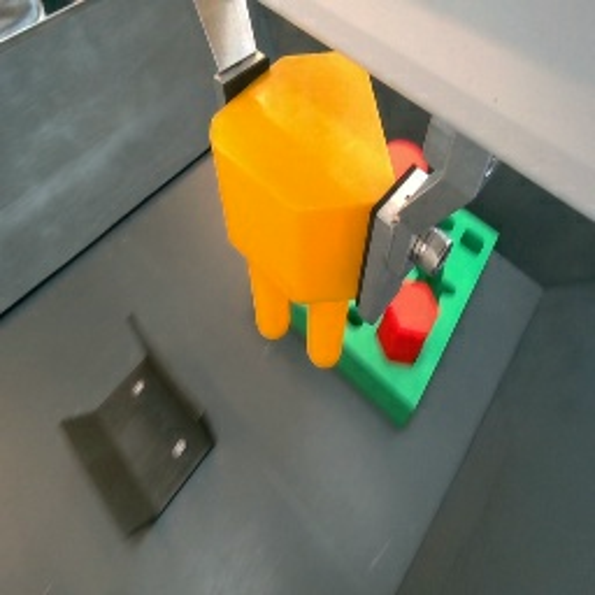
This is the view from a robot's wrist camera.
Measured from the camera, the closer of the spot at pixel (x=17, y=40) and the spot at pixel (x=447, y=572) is the spot at pixel (x=447, y=572).
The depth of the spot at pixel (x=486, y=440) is 0.393 m.
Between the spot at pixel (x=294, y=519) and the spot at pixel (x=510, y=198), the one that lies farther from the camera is the spot at pixel (x=510, y=198).
